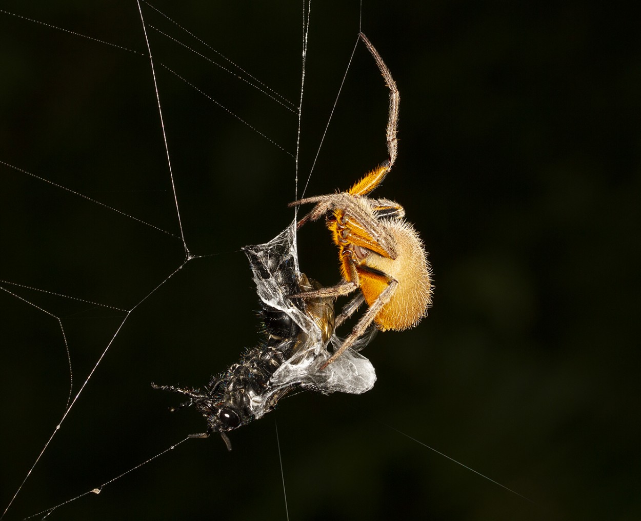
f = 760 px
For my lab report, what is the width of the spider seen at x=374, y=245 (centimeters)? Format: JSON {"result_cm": 1.4}
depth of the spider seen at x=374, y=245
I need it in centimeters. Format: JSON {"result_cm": 8.3}
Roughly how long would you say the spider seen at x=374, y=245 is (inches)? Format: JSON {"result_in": 1.3}
